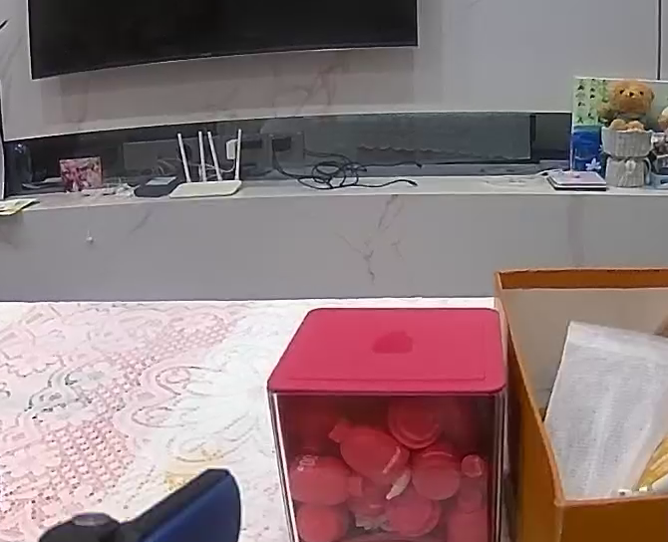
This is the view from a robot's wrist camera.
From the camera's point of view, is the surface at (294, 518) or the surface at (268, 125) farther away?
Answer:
surface at (268, 125)
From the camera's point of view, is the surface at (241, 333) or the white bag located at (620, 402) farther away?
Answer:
surface at (241, 333)
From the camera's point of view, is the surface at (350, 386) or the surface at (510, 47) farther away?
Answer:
surface at (510, 47)
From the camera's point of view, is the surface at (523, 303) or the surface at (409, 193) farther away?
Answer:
surface at (409, 193)
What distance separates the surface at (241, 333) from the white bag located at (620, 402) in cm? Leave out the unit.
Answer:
42.0
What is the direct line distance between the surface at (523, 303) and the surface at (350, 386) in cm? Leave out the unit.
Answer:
20.0
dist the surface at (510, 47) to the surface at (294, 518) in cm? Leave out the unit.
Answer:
174.0
